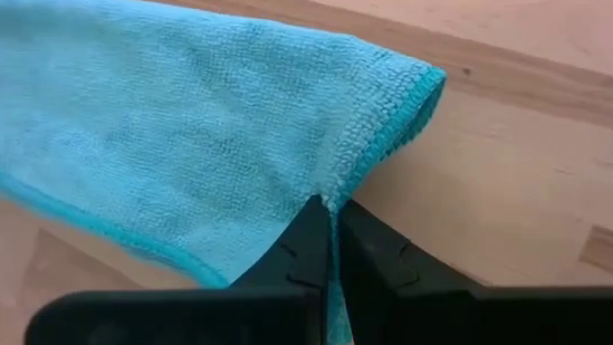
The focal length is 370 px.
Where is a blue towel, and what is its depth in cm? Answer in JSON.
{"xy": [162, 121], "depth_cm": 14.1}
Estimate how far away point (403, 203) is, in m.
0.12
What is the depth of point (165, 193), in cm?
14.1
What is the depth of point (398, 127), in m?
0.10
